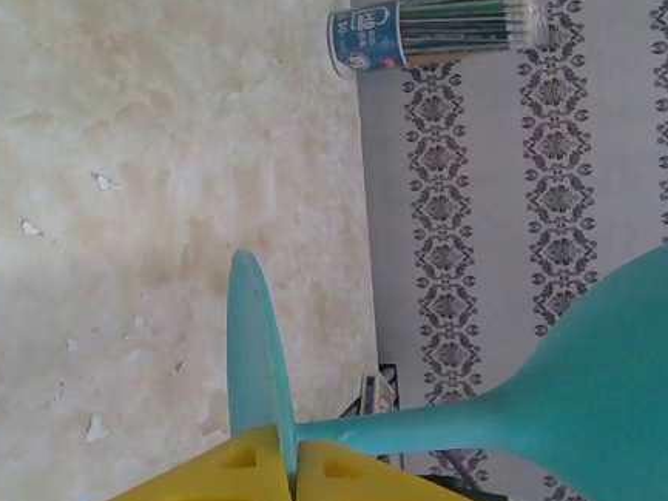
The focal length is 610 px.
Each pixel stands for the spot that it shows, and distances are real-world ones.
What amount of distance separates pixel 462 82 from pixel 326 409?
1.352ft

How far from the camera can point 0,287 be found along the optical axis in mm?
225

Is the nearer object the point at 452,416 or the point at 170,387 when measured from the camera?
the point at 452,416

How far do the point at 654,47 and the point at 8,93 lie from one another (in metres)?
0.645

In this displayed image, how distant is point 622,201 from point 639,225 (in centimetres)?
3.1

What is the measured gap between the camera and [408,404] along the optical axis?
0.773 m

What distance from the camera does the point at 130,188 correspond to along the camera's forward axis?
11.91 inches

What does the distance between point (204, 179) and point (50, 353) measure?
6.15 inches

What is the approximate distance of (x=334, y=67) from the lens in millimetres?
614

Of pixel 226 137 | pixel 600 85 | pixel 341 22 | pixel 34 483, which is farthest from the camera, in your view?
pixel 600 85

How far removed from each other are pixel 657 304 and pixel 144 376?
250 millimetres

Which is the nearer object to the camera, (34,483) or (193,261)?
(34,483)

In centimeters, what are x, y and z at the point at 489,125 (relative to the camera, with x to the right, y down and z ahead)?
(17.9, -14.4, 71.4)

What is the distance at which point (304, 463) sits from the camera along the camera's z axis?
3.17 inches

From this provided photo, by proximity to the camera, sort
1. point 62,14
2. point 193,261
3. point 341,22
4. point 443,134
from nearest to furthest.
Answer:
point 62,14
point 193,261
point 341,22
point 443,134

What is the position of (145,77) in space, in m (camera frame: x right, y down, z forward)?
(-0.102, -0.093, 0.320)

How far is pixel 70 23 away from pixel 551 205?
1.859 feet

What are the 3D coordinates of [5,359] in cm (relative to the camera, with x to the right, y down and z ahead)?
(-12.7, 4.3, 22.6)

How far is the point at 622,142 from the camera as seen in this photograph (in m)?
0.671

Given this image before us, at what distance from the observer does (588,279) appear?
0.693 meters

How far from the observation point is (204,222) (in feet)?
1.207

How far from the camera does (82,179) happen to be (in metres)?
0.271

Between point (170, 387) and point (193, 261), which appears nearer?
point (170, 387)
